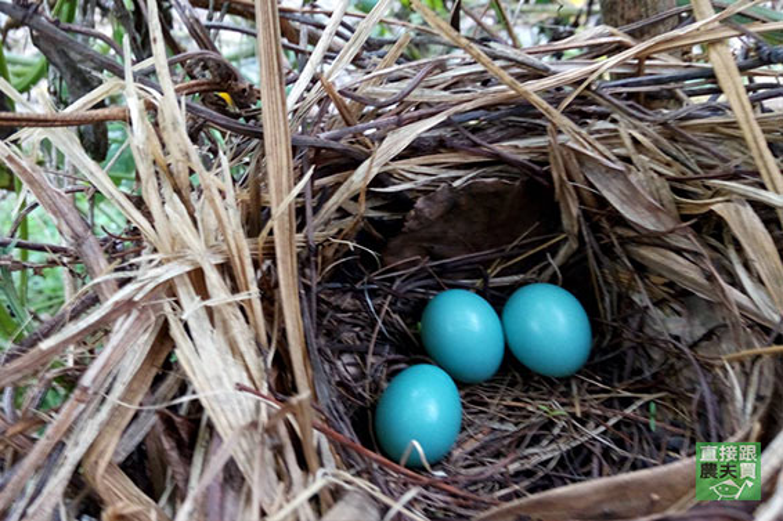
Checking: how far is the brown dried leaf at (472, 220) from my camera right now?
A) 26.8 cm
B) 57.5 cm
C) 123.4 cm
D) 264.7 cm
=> A
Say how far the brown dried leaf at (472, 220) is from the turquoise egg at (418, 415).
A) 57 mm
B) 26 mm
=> A
